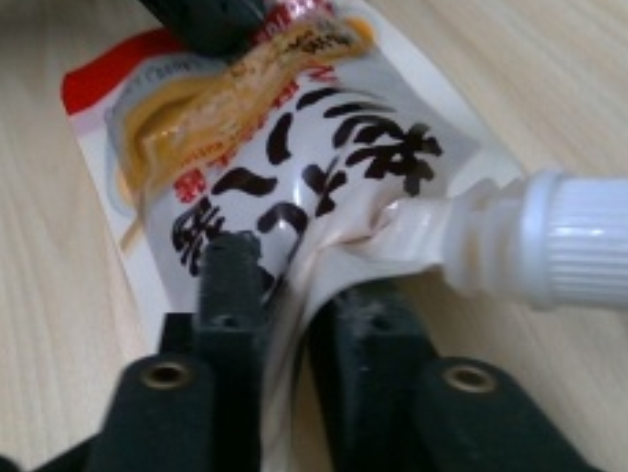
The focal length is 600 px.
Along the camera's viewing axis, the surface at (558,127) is fourteen centimetres out.
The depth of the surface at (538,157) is fourteen centimetres.
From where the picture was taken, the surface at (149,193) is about fifteen centimetres away.
